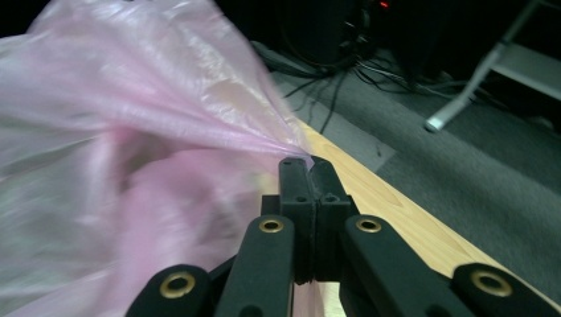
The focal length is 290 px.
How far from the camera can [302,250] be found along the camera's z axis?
0.265 feet

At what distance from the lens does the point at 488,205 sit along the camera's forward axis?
3.987ft

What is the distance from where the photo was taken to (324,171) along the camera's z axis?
100 millimetres

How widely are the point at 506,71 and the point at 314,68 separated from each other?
97.7 centimetres

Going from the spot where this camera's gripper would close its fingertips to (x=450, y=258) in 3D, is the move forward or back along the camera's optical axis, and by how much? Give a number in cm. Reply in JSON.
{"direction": "forward", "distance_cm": 22.6}

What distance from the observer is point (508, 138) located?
151.4 centimetres

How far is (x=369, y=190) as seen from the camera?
0.39 metres

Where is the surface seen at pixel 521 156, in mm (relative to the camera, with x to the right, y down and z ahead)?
(1212, -9, 1429)

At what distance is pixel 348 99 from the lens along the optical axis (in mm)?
1590

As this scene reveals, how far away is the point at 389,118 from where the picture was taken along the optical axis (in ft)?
5.00

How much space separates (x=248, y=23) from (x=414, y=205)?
4.673 ft

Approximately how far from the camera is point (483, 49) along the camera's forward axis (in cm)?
152.6

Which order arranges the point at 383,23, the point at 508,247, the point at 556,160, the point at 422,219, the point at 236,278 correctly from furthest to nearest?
the point at 383,23 > the point at 556,160 > the point at 508,247 > the point at 422,219 > the point at 236,278

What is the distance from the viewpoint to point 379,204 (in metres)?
0.38

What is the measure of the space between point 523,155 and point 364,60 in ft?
3.30

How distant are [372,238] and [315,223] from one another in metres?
0.02

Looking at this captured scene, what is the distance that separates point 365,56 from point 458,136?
2.456ft

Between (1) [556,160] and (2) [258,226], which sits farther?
(1) [556,160]

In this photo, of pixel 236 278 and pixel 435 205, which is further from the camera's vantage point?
pixel 435 205

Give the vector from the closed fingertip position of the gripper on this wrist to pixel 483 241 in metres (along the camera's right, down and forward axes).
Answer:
(0.781, 0.315, 0.995)

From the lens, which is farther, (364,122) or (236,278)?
(364,122)

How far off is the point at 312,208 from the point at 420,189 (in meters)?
1.30

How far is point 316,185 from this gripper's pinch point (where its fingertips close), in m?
0.02

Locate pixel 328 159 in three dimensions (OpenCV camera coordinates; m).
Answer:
(0.071, 0.001, 0.419)

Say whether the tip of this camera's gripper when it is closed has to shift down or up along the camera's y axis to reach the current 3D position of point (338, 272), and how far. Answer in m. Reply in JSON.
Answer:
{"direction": "down", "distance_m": 0.025}

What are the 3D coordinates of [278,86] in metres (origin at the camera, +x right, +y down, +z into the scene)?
(-0.007, -0.400, 1.600)

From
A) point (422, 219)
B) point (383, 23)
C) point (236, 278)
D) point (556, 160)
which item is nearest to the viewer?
point (236, 278)
